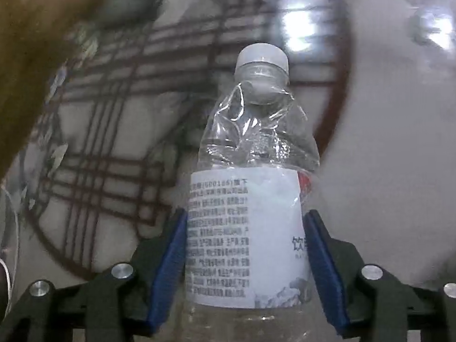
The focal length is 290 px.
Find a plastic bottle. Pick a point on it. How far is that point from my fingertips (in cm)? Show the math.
Where the fingertips would meet: pixel (248, 225), depth ≈ 12.9 cm
Plastic bottle: pixel (264, 305), depth ≈ 8.7 cm
Ahead = object depth − fingertip depth = 8.7 − 12.9 = -4.2 cm
Right of the fingertips ≈ 0.5 cm
Down from the fingertips ≈ 1.7 cm
Distance = √(ahead² + right² + down²) = √((-4.2)² + 0.5² + 1.7²) = 4.6 cm
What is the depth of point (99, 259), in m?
0.207
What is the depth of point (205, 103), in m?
0.216
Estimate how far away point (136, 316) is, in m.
0.062
